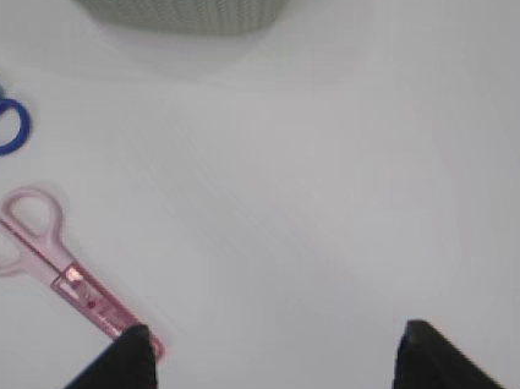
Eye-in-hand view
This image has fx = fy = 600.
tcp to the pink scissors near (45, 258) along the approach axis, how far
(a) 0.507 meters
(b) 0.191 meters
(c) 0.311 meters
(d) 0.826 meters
b

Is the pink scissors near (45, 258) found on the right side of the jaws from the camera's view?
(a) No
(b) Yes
a

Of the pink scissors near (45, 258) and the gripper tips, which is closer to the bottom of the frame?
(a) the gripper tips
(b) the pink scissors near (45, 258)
a

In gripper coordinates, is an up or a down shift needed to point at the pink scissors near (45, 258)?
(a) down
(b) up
a

